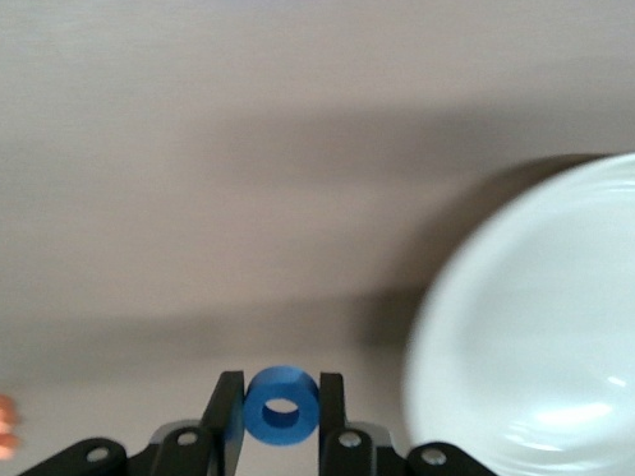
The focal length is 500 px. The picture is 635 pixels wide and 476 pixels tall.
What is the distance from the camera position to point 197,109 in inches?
7.81

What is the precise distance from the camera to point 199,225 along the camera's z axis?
0.705 feet

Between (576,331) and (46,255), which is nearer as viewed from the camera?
(46,255)

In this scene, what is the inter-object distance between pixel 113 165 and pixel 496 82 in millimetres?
163

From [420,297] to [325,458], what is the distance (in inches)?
5.17

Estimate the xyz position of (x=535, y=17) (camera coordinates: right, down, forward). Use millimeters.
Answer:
(88, -89, 195)

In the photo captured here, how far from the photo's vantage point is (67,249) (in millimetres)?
214

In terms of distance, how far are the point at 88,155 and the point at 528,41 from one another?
18.6 centimetres

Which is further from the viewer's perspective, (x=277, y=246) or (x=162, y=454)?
(x=277, y=246)

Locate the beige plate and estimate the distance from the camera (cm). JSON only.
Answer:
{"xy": [569, 337], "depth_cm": 24.3}

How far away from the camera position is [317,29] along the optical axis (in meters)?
0.19

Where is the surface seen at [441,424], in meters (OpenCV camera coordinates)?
(0.061, 0.091, 0.244)

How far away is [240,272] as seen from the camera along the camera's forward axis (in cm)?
22.3

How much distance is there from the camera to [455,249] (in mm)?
226

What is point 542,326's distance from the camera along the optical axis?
24.0 cm

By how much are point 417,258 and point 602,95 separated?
105 mm

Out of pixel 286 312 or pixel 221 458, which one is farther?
pixel 286 312

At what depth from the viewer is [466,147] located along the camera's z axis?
0.21m
